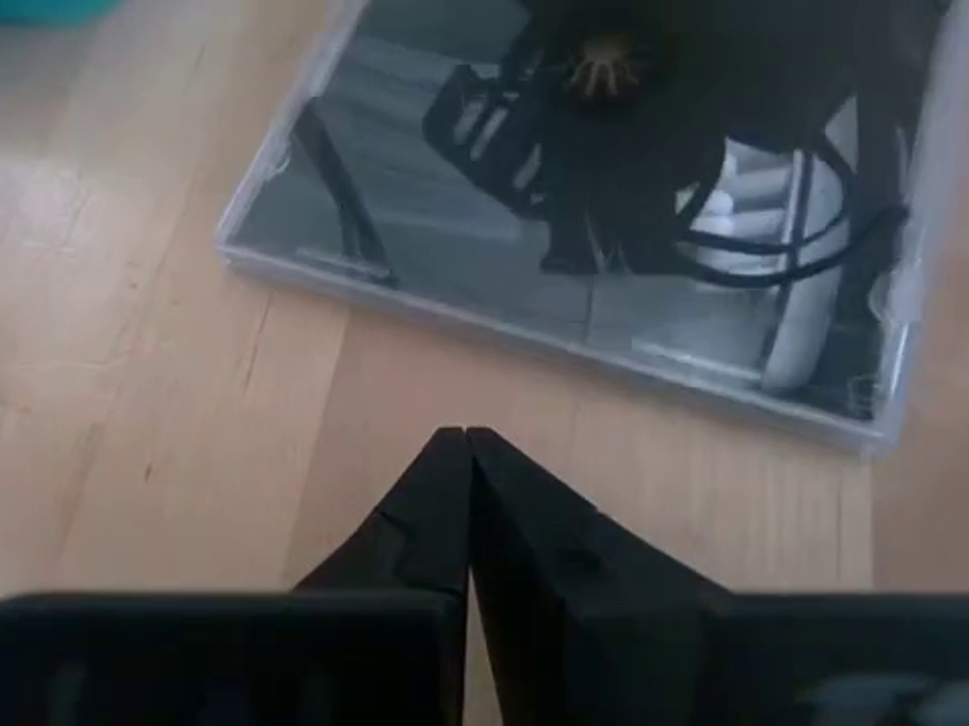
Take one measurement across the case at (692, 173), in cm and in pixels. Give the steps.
Actual span ≈ 12.8 cm
Edge pixels: (297, 83), (941, 230)
Span in pixels = √((941 − 297)² + (230 − 83)²) = 661 px
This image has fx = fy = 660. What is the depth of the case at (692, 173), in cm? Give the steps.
Distance from the camera = focal length × actual span ÷ span in pixels = 660 × 12.8 ÷ 661 = 12.8 cm
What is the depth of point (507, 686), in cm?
8.0
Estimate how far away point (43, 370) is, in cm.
13.9
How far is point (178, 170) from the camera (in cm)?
15.3
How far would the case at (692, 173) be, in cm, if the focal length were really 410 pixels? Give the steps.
Distance from the camera = focal length × actual span ÷ span in pixels = 410 × 12.8 ÷ 661 = 7.9 cm
